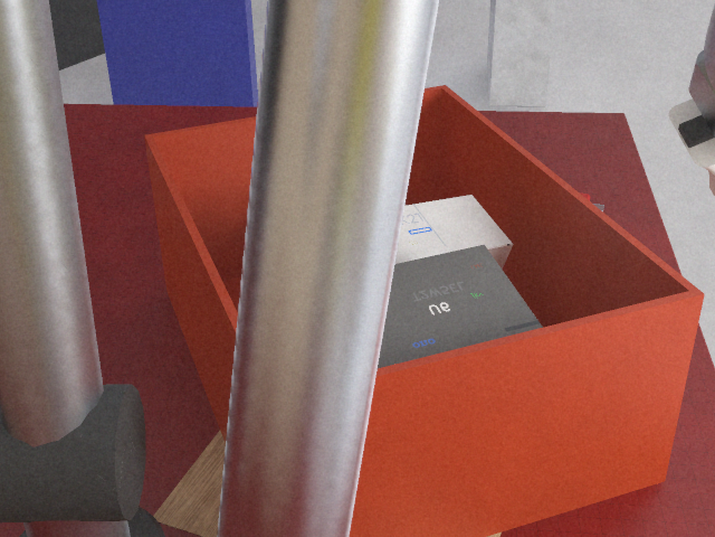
### Give the depth of pixel <31, 501> relative to the camera. [cm] A rough figure will do.
About 55 cm

### What's the range from the camera to pixel <270, 357> (cm)? A rough figure will do.
About 30 cm

### Less than 100 cm between the lens and pixel <527, 521>? (yes/no)
Yes

### Camera-to-pixel <695, 190> range (cm)? A rough figure will do.
About 277 cm

### Can you tell if pixel <156, 264> is more than 60 cm away from the camera? (yes/no)
Yes

### Is the separation between pixel <375, 437> and the camera under 100 cm? (yes/no)
Yes

### Range to pixel <352, 247> (cm)? A rough figure will do.
About 29 cm

